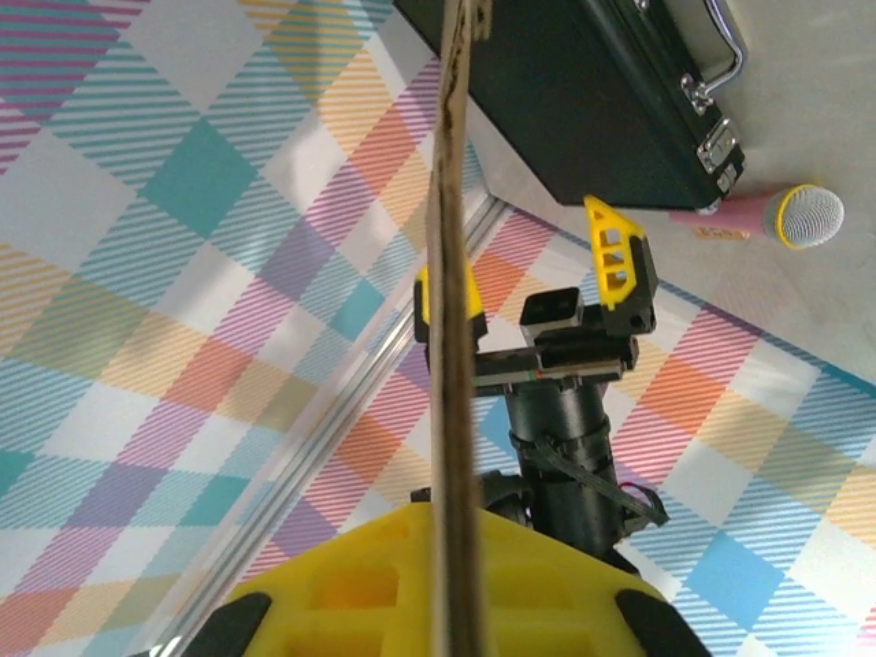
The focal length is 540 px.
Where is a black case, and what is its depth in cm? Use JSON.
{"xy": [576, 78], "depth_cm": 41.5}
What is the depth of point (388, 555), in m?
0.07
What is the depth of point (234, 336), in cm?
64.4
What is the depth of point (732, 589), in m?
0.69
